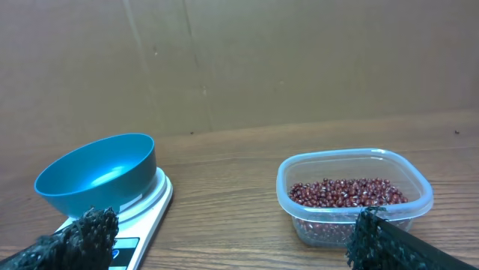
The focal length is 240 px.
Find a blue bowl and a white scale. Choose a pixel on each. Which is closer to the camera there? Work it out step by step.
Blue bowl: at (78, 175), depth: about 40.7 cm
White scale: at (142, 212), depth: about 35.6 cm
Comparison: 35.6 < 40.7
Answer: white scale
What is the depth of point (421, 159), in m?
0.406
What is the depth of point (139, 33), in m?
0.566
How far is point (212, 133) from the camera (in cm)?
64.4
